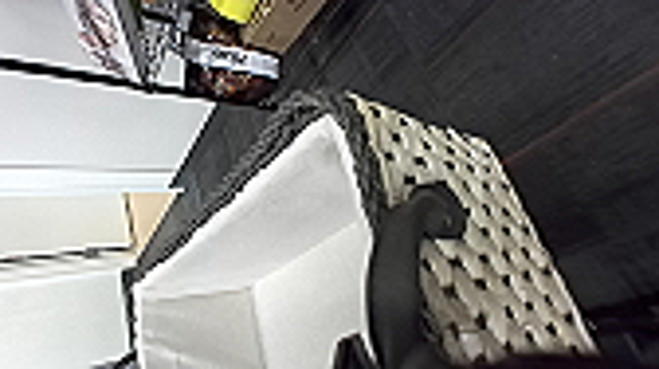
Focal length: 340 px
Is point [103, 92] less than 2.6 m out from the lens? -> yes
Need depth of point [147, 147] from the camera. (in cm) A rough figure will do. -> about 174 cm
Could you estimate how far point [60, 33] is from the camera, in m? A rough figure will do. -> about 1.12 m
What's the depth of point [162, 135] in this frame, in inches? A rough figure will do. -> about 67 in
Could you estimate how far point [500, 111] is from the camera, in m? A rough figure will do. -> about 0.80 m
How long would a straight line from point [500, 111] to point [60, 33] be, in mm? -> about 1352 mm
